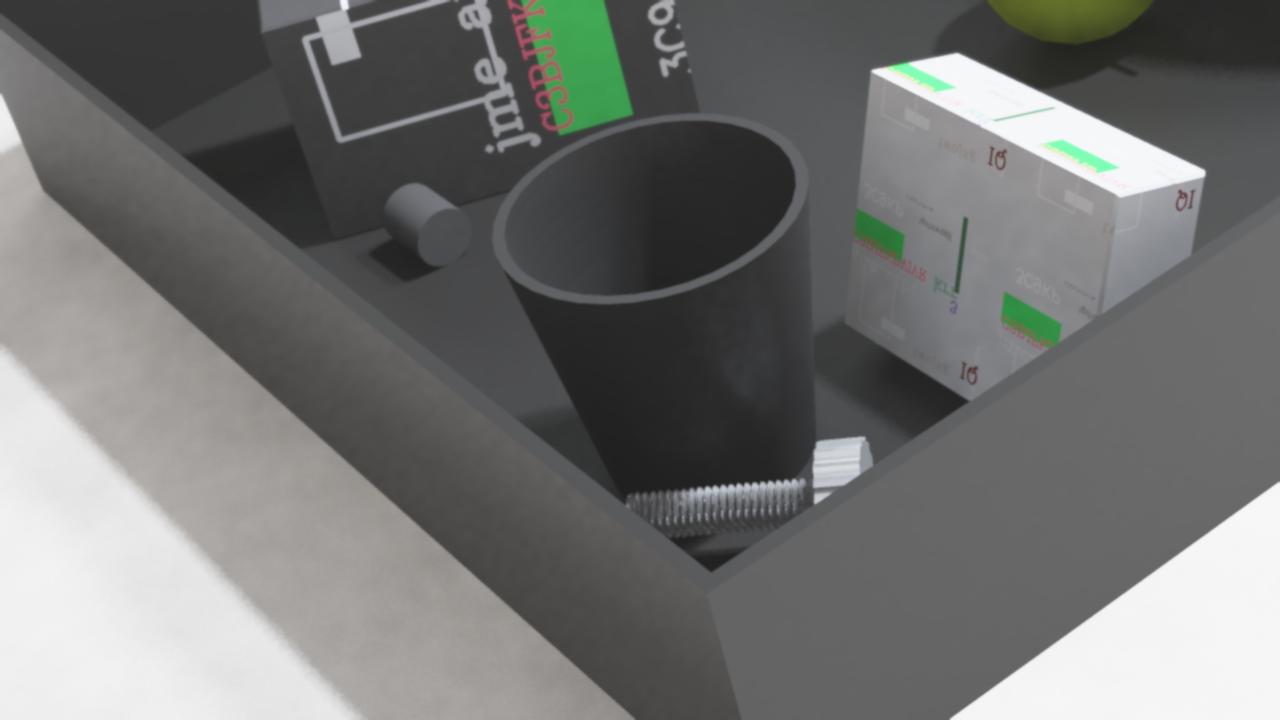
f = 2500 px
> What distance separates the cap at 427,224 from the camera?
[A] 41.3 centimeters
[B] 72.2 centimeters
[C] 23.6 centimeters
B
> How far back from the lens is the cup at 691,345?
[A] 102.9 centimeters
[B] 57.6 centimeters
B
> Please tell me the depth of the box at 1001,220 as seen from the camera.
[A] 59.4 centimeters
[B] 84.5 centimeters
A
> point 830,588 further from lens than point 725,245
[A] No
[B] Yes
A
> Looking at this photo, what's the depth of point 623,352?
[A] 57.8 centimeters
[B] 92.6 centimeters
A
> How far is point 975,695 from where the picture was taken?
[A] 55.5 centimeters
[B] 35.8 centimeters
A
